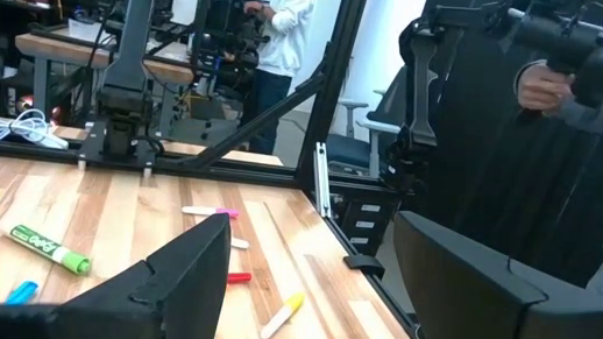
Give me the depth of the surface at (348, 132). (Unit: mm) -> ~2693 mm
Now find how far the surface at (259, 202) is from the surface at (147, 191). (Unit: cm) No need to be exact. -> ~19 cm
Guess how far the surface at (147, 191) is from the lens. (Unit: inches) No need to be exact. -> ~24 in
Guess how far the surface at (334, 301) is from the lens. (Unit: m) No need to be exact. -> ~0.48 m
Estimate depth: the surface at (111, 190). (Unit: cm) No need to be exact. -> ~58 cm
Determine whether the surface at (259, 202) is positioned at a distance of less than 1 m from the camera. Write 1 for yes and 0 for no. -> 1
